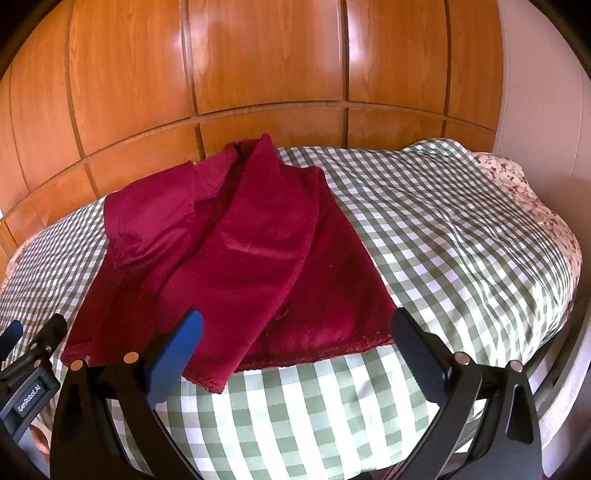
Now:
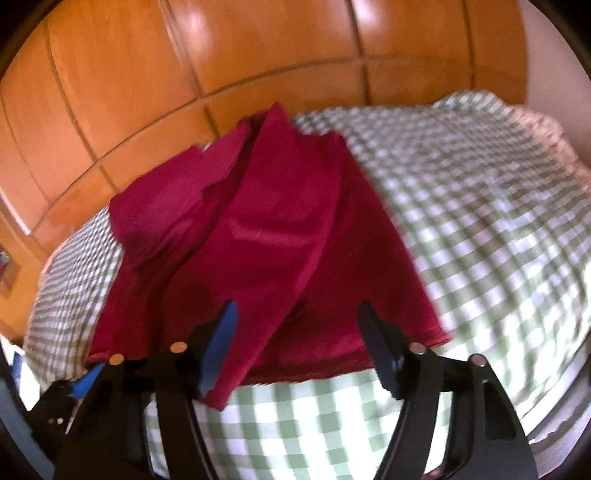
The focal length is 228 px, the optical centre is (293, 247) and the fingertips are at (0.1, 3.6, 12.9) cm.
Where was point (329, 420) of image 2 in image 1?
[313, 403]
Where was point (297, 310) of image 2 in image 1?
[283, 310]
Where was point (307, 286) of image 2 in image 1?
[290, 292]
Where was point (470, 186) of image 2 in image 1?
[429, 221]
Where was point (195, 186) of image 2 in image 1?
[189, 198]
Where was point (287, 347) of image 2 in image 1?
[276, 338]
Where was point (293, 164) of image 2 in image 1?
[279, 190]
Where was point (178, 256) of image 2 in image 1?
[169, 260]
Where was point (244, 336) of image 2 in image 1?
[238, 328]
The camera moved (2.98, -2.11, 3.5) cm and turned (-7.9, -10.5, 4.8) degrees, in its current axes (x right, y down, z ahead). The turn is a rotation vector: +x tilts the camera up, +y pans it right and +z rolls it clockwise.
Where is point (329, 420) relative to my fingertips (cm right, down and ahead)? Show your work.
Match in image 1: (313, 403)
Lens distortion: too large to triangulate
Depth ≈ 12.4 cm
Right of the camera ≈ 2.6 cm
Down from the camera ≈ 12.1 cm
From the fingertips = (right, down, depth) - fingertips = (2.6, 12.1, 12.4) - (0.1, 3.6, 12.9) = (2.5, 8.5, -0.5) cm
If I closed now, would that point be between the fingertips? no
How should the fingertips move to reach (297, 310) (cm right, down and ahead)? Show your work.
Match in image 1: (283, 310)
Lens distortion: small
Corrected for the turn = (283, 310) rotated by (7.9, 10.5, -4.8) degrees = (329, 277)
Shift in y = 277 - 310 = -33 px
Pixels from centre = 277 - 247 = 30 px
Depth = (focal length × move down - pixels from centre × move ahead) / shift = (228 × (-2.11) - 30 × 3.5) / (-33) = (-481.08 - 105) / (-33) = -586.08 / (-33) = 17.8 cm
Right of the camera = (x - centre x) × depth / focal length = (297 - 293) × 17.8 / 228 = 0.3 cm
Down from the camera = (y - centre y) × depth / focal length = (310 - 247) × 17.8 / 228 = 4.9 cm
From the fingertips = (right, down, depth) - fingertips = (0.3, 4.9, 17.8) - (0.1, 3.6, 12.9) = (0.2, 1.3, 4.9) cm
If I closed now, would that point be between the fingertips? no
